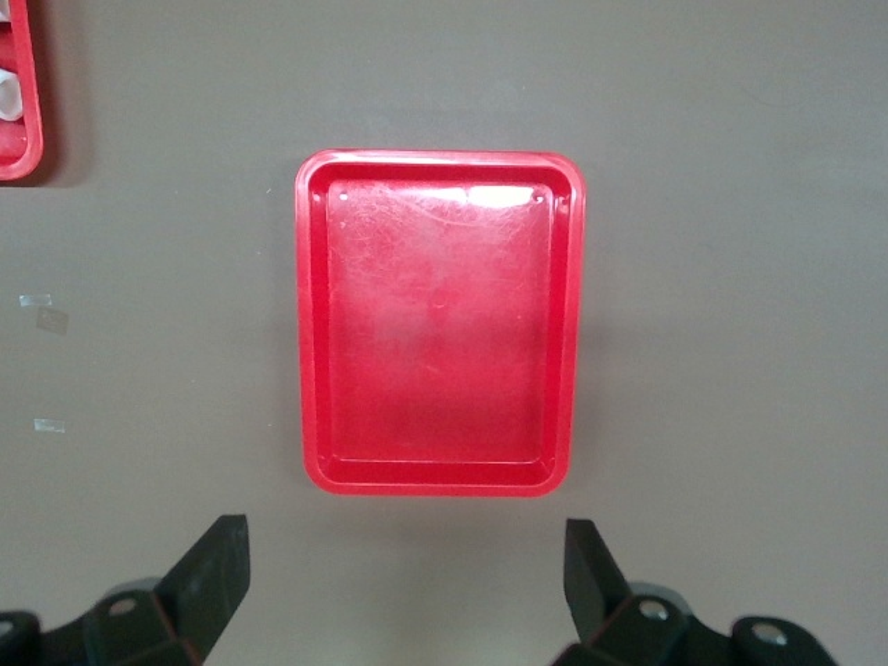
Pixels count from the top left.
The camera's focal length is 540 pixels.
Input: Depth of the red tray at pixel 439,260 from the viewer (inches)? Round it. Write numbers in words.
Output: Twenty-one inches.
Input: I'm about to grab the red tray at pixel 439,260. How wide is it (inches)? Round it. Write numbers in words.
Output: Ten inches.
